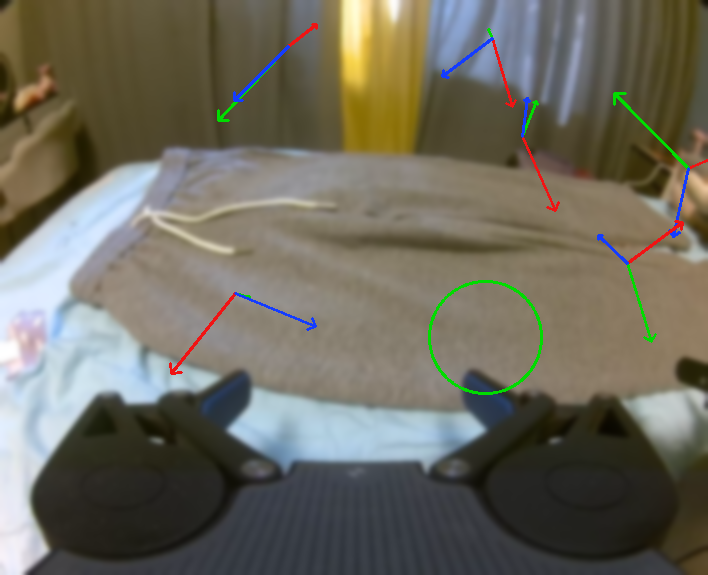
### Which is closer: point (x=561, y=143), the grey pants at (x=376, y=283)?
the grey pants at (x=376, y=283)

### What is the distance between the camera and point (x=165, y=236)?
334 millimeters

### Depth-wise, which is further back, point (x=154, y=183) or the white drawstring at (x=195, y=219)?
point (x=154, y=183)

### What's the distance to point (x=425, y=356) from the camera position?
253 millimeters

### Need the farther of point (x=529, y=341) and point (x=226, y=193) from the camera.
point (x=226, y=193)

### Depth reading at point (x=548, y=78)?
1013 millimeters

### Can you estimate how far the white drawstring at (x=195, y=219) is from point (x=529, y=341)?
379 millimeters

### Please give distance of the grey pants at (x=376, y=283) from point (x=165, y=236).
250 millimeters

